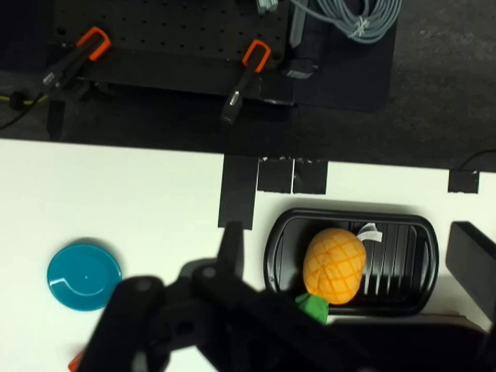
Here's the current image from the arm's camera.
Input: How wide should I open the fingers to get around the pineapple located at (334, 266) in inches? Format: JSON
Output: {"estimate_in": 3.0}
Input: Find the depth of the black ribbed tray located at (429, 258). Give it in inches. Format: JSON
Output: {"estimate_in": 21.8}
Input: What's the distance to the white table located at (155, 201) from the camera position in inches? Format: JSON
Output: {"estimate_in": 21.2}
